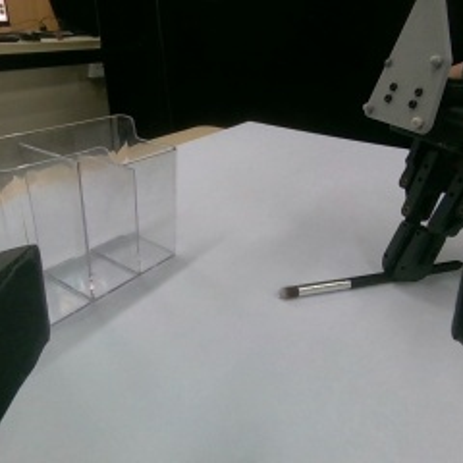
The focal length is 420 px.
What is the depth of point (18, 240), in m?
0.219
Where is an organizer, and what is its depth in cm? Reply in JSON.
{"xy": [68, 186], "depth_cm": 22.8}
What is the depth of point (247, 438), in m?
0.190
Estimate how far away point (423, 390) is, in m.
0.217
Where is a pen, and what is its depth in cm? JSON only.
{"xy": [365, 280], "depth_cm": 29.8}
